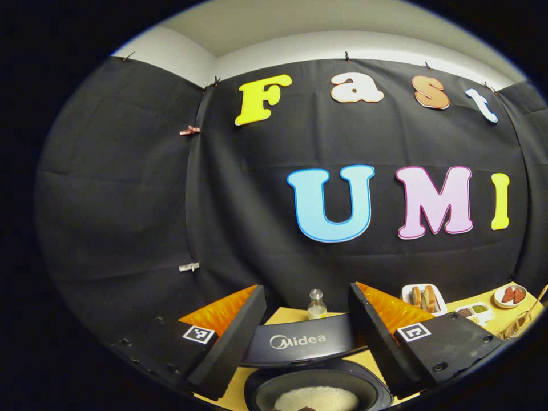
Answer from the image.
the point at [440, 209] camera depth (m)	0.460
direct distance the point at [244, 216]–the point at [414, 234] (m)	0.665
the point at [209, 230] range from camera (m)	0.818
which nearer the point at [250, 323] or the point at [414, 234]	point at [250, 323]
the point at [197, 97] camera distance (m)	0.885
